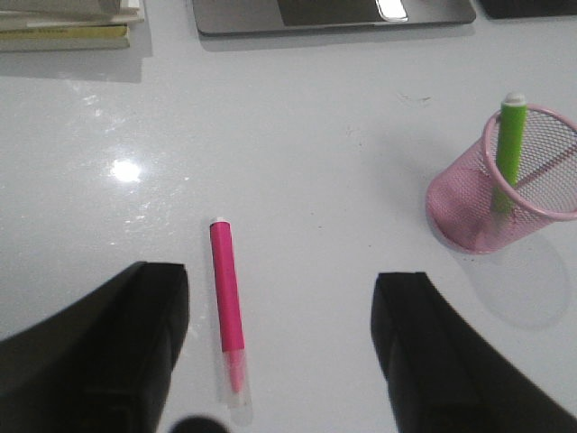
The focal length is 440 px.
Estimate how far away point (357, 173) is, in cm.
39.1
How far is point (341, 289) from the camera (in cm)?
34.6
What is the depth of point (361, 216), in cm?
37.4
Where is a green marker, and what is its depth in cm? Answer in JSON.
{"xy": [514, 107], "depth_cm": 29.7}
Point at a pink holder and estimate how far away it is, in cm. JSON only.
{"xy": [542, 198], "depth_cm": 34.1}
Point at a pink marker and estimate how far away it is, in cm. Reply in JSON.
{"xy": [221, 239], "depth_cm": 33.1}
